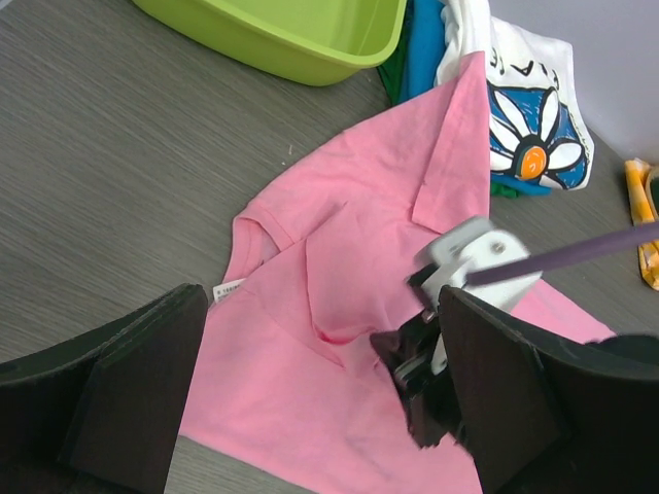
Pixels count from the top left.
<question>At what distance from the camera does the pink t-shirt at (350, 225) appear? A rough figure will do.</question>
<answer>Around 16 in.</answer>
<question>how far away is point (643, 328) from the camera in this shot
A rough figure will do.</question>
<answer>Around 23 in.</answer>
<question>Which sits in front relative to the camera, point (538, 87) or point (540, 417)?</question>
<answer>Point (540, 417).</answer>
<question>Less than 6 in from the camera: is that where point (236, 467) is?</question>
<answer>No.</answer>
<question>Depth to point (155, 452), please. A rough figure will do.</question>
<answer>Around 4 in.</answer>
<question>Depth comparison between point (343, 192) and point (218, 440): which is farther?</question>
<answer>Point (343, 192).</answer>
